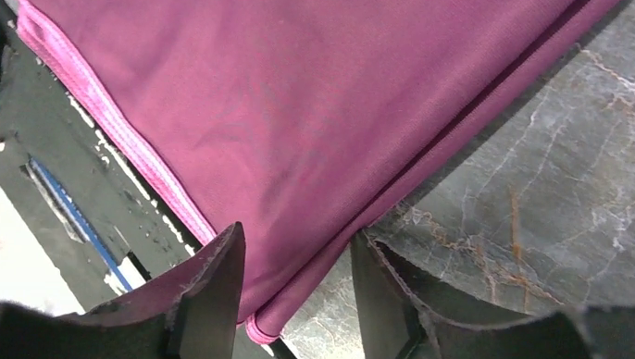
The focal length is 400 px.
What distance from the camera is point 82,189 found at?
0.780ft

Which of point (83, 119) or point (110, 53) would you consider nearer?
point (110, 53)

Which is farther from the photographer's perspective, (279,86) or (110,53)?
(110,53)

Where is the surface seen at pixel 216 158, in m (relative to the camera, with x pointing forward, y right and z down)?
(0.181, -0.046, -0.009)

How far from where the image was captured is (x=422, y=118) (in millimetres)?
126

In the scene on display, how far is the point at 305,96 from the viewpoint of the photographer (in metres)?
0.15

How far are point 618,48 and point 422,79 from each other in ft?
0.16

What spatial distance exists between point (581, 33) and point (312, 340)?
14.6 centimetres

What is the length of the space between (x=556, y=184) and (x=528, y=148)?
0.043 feet

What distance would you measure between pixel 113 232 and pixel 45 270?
0.304 ft

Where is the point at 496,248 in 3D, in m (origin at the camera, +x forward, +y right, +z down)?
(0.130, 0.058, 0.022)

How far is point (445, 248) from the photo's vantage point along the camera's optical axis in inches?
5.45

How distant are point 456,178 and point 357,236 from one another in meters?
0.04

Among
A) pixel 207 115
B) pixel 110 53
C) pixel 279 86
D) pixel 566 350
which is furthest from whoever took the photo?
pixel 110 53

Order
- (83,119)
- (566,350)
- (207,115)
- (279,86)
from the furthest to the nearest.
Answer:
(83,119) > (207,115) > (279,86) > (566,350)

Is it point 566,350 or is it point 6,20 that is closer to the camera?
point 566,350

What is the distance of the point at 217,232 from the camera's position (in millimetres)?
190

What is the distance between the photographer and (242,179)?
175 millimetres

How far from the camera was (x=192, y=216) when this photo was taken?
196 millimetres

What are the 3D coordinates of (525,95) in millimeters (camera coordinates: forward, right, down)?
(119, 61, -24)

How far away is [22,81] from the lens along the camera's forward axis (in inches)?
9.78

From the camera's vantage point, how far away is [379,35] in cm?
13.4

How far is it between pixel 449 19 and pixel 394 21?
0.69 inches
